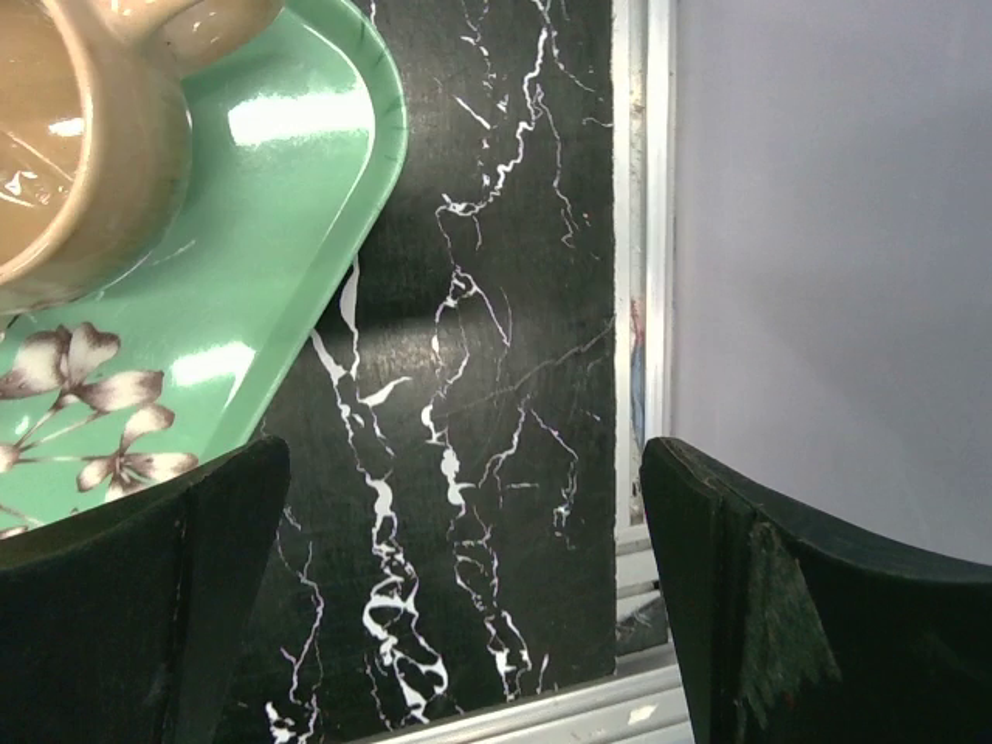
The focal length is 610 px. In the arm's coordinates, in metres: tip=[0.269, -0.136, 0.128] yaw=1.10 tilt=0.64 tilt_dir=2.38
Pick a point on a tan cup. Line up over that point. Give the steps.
Tan cup: at (129, 50)
Spot straight below the gripper: (412, 345)
Offset right in the image ~ -0.072 m
Offset up in the image ~ 0.091 m
Image right, in the arm's axes = (cos(yaw), sin(yaw)) = (cos(1.10), sin(1.10)) = (0.454, 0.891)
Image up, in the arm's axes = (-sin(yaw), cos(yaw)) = (-0.891, 0.454)
Move = offset right * image right + offset up * image up = -0.072 * (0.454, 0.891) + 0.091 * (-0.891, 0.454) = (-0.114, -0.023) m
Target = tip + move = (0.269, -0.136) + (-0.114, -0.023) = (0.155, -0.159) m
Length of the move = sqrt((-0.114)**2 + (-0.023)**2) = 0.116 m
Lined up already (within 0.02 m)? 0.116 >= 0.02, so no
